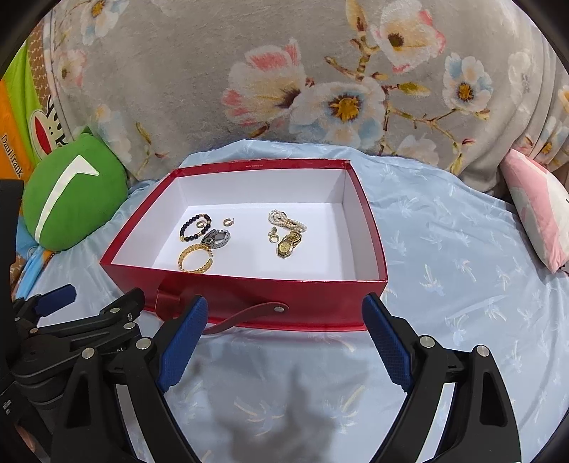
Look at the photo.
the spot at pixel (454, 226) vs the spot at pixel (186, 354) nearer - the spot at pixel (186, 354)
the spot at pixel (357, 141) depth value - 45.8 cm
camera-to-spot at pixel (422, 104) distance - 34.9 cm
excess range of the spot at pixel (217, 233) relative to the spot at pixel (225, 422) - 18.6 cm
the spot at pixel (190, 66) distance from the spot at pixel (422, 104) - 49.7 cm
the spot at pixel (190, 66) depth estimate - 30.8 cm
